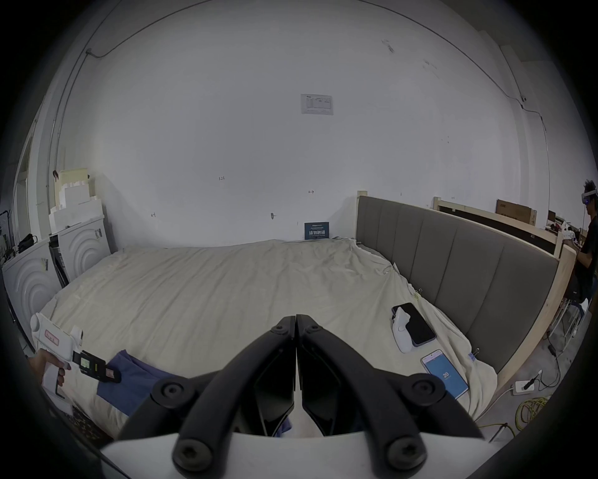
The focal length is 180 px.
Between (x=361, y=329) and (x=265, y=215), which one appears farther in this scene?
(x=265, y=215)

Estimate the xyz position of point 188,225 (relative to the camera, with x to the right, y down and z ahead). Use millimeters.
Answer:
(-820, -109, 1149)

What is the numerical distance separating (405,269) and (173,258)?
120.8cm

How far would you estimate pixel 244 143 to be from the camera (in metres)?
1.034

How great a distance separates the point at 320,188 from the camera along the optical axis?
115.4 centimetres

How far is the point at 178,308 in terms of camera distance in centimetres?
47.1

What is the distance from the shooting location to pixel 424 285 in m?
0.466

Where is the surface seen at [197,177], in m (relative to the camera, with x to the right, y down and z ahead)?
(-0.717, -0.439, 1.066)

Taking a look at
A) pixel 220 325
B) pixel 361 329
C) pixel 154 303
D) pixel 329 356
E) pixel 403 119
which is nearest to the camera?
pixel 329 356

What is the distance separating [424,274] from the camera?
47.2 centimetres

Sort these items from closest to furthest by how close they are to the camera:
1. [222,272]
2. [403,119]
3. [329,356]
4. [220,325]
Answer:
[329,356]
[220,325]
[222,272]
[403,119]

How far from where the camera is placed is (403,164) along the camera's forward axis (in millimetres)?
1132

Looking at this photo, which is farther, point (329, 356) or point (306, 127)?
point (306, 127)

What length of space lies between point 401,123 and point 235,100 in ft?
4.079

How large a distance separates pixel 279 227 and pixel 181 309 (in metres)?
0.843

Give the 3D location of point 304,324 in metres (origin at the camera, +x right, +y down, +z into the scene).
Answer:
(0.003, 0.046, 0.090)

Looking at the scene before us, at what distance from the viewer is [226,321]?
0.445m

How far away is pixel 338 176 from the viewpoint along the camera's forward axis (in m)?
1.138

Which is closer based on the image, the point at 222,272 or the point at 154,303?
the point at 154,303

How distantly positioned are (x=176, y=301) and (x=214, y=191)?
0.831 m

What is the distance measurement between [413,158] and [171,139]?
186.6 centimetres

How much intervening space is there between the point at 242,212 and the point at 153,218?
79.4 cm

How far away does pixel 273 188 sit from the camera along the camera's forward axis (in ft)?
3.721
